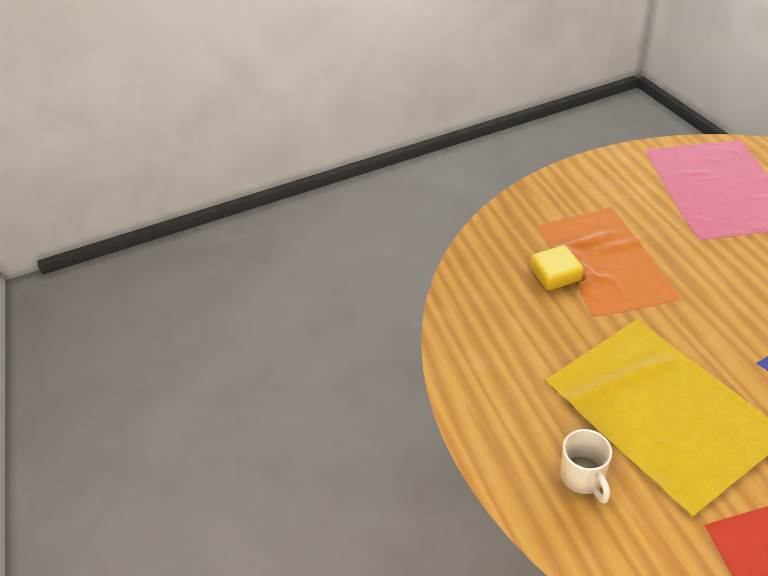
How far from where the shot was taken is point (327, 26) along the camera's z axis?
2.716 meters

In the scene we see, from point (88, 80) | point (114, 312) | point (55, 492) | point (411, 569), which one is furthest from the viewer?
point (114, 312)

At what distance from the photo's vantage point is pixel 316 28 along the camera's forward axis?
270.5 cm

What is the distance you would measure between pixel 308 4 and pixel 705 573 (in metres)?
2.296

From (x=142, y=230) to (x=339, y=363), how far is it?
1147 millimetres

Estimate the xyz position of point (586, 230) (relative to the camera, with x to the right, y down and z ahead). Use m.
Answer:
(0.488, -0.138, 1.686)

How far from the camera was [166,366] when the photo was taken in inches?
97.45

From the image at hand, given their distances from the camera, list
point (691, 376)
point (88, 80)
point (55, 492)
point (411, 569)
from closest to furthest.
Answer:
point (691, 376) < point (411, 569) < point (55, 492) < point (88, 80)

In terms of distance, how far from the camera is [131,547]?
6.567ft

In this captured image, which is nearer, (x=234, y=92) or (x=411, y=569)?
(x=411, y=569)

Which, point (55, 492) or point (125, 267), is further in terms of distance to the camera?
point (125, 267)

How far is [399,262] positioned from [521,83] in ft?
3.738

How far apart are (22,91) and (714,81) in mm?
2759

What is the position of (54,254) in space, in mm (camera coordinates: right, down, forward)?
(-1366, -139, 2902)

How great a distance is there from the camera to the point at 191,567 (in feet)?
6.371

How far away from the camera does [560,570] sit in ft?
3.689

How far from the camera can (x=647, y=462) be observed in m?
1.235

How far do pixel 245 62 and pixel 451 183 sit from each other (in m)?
0.998

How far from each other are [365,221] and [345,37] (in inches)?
28.98

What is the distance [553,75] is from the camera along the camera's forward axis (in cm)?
328.1

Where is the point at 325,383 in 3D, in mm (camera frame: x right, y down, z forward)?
(-197, 321, 2353)

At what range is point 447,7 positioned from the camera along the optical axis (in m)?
2.855

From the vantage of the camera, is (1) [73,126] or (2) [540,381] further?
(1) [73,126]
